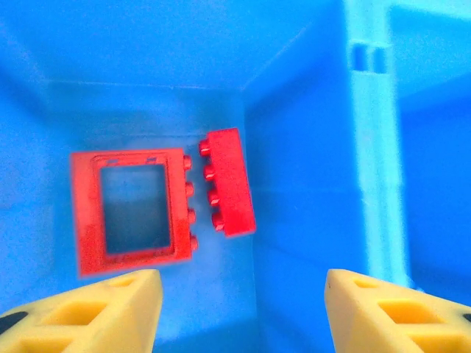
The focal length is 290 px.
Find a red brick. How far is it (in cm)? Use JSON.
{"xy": [229, 182], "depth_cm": 17.5}
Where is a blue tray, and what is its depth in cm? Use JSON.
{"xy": [294, 147], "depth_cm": 15.2}
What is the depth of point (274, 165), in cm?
17.3
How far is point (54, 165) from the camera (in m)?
0.17
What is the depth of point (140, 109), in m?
0.18
